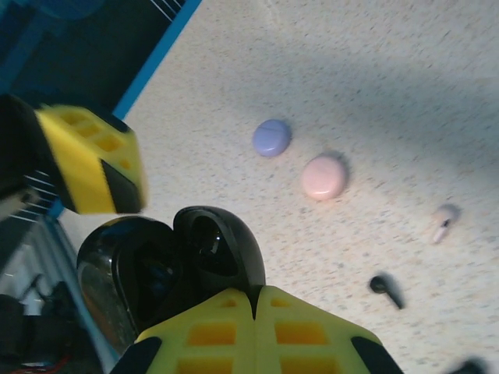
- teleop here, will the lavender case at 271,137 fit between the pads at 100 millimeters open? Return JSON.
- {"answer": true}
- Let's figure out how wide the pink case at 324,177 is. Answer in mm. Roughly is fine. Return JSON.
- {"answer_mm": 46}
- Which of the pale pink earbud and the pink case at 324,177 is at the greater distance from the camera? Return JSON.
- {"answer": "pink case"}
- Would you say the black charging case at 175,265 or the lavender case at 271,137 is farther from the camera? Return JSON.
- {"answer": "lavender case"}
